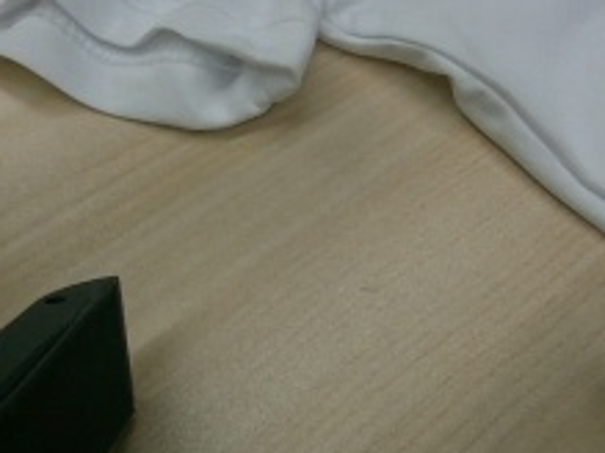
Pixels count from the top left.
> What's the distance from my viewpoint to the surface at (371, 255)?
About 11.9 centimetres.
> Quick one: depth of the surface at (520, 128)?
It's roughly 13.5 centimetres from the lens.
> the depth at the surface at (247, 365)?
Roughly 10.8 centimetres.
> When you look at this photo, can you tell me which of the two, the surface at (9, 214) or the surface at (145, 31), is positioned farther away from the camera that took it?
The surface at (145, 31), I'd say.
> If I'm looking through this camera, how far away is the surface at (244, 305)?
Roughly 11.4 centimetres.
> Less than 14 centimetres between the lens and the surface at (498, 332)? Yes or no?
yes
